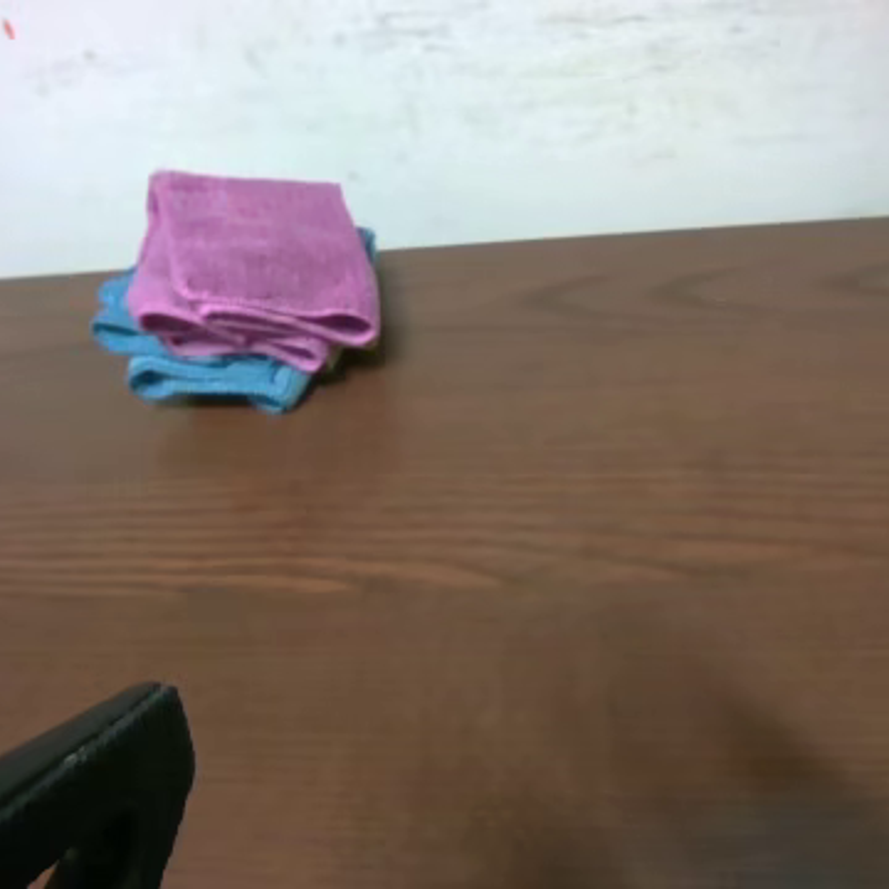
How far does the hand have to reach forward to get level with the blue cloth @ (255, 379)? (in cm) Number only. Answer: 34.1
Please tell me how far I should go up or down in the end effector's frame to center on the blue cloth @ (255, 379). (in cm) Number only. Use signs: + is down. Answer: 8.9
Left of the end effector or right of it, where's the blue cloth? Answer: left
